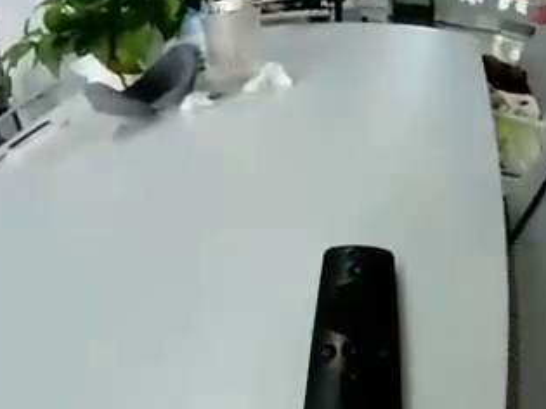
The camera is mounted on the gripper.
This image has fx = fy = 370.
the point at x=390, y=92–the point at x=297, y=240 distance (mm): 306
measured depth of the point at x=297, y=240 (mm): 219
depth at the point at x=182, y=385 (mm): 150
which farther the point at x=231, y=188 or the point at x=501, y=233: point at x=231, y=188
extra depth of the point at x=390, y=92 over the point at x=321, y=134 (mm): 94
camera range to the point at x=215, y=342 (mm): 167
